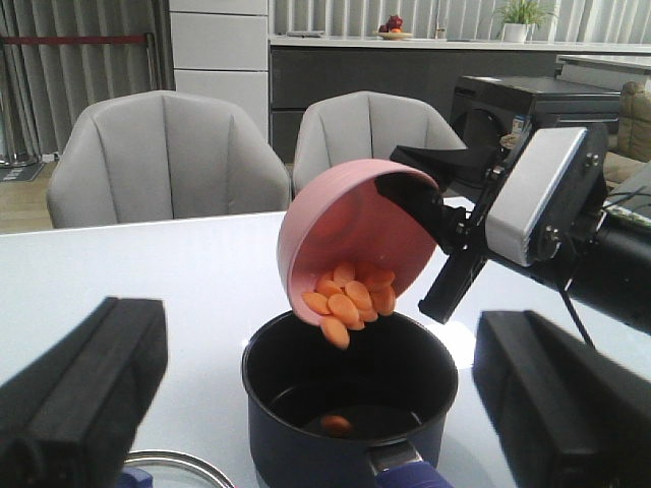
Question: Tell me the distance from the viewpoint to the surface at (x=30, y=301). In cm, please. Reply in plain English.
Answer: The range from the camera to the surface at (x=30, y=301) is 62.4 cm.

Question: Tell me the distance from the viewpoint to the surface at (x=305, y=195). In cm, please. Reply in plain English.
Answer: The range from the camera to the surface at (x=305, y=195) is 32.2 cm.

Question: Tell me the distance from the viewpoint to the surface at (x=110, y=374). In cm, please. Reply in plain English.
Answer: The range from the camera to the surface at (x=110, y=374) is 8.3 cm.

Question: Tell me the distance from the viewpoint to the surface at (x=454, y=144). In cm, please. Reply in plain English.
Answer: The range from the camera to the surface at (x=454, y=144) is 123.6 cm.

